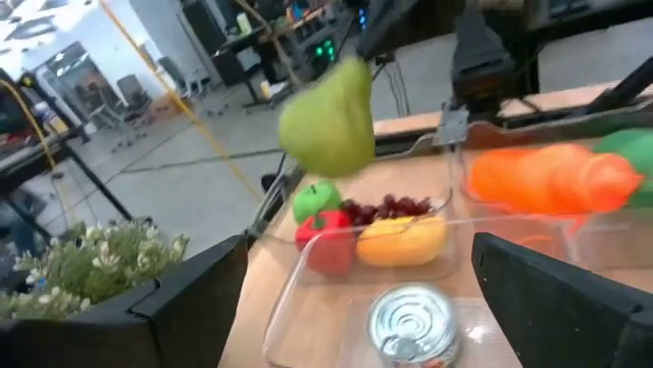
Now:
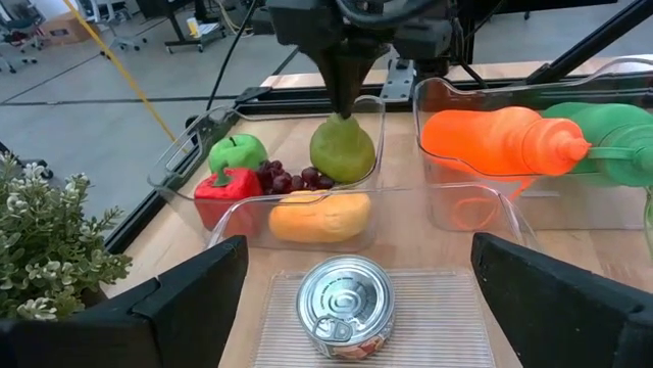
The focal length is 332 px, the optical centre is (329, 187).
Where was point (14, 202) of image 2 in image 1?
[142, 260]
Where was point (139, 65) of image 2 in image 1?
[222, 128]
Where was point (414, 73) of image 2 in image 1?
[467, 113]
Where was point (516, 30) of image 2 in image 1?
[591, 44]
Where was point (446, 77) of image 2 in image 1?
[500, 114]
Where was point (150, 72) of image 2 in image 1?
[231, 132]
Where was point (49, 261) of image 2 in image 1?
hidden
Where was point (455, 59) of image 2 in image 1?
[511, 93]
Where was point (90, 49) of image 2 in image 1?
[184, 120]
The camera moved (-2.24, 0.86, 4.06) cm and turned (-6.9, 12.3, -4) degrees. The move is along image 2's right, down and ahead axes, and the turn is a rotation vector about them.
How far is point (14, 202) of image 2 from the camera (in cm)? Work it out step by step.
Match in image 1: (142, 260)
Lens distortion: small
Without the rotation = (142, 260) rotated by (6.9, -12.3, 4) degrees = (34, 210)
Parallax in x = 34 − 14 = 20 px
Pixels from centre = 34 − 329 = -295 px
Depth = (focal length × move right − pixels from centre × move ahead) / parallax = (332 × (-2.24) − (-295) × 4.06) / 20 = (-743.68 − (-1197.7)) / 20 = 454.02 / 20 = 22.7 cm
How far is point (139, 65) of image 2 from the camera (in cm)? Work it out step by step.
Match in image 1: (222, 128)
Lens distortion: small
Without the rotation = (222, 128) rotated by (6.9, -12.3, 4) degrees = (138, 66)
Parallax in x = 138 − 139 = -1 px, too small to triangulate
Depth ≈ 411.0 cm
